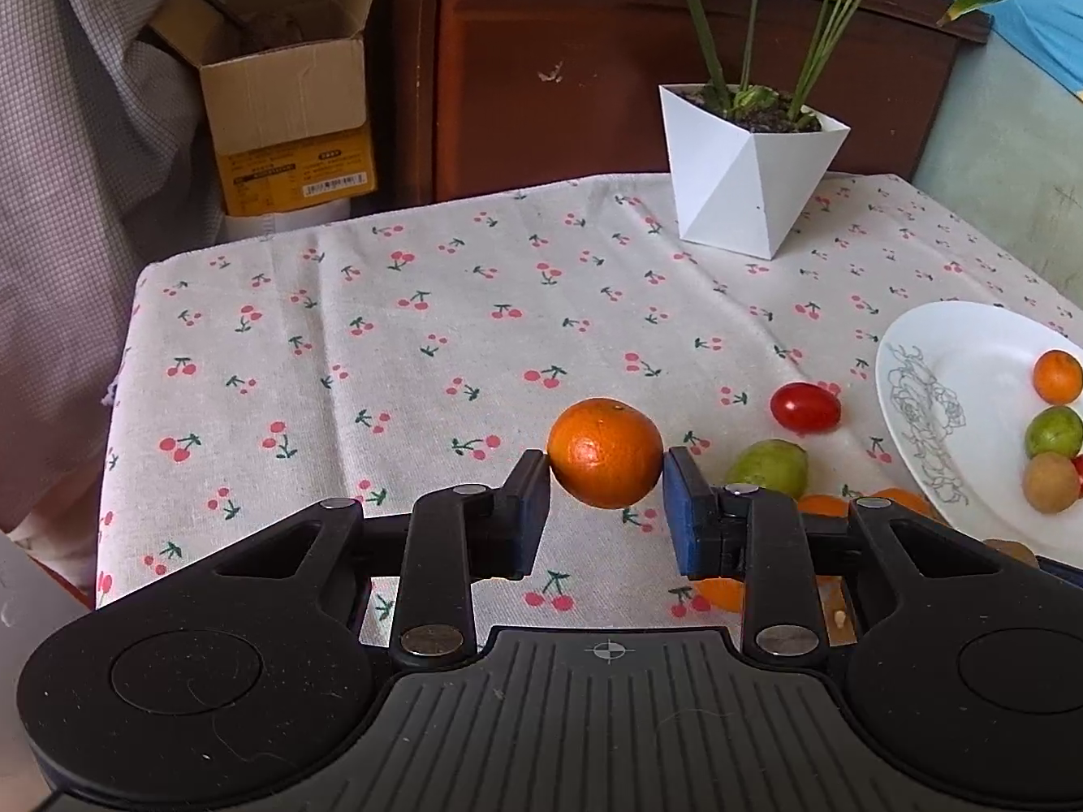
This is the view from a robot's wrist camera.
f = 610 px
In terms of distance to the camera, between the cardboard box at 286,114 and the small red tomato at 801,407 the larger belongs to the cardboard box.
Width-wise, the small red tomato at 801,407 comes in at 0.02 m.
Looking at the white angular plant pot and the green lime at 1058,429, what sits nearer the lens is the green lime.
A straight line from the small red tomato at 801,407 to the green lime at 1058,429 would be 0.13 m long.
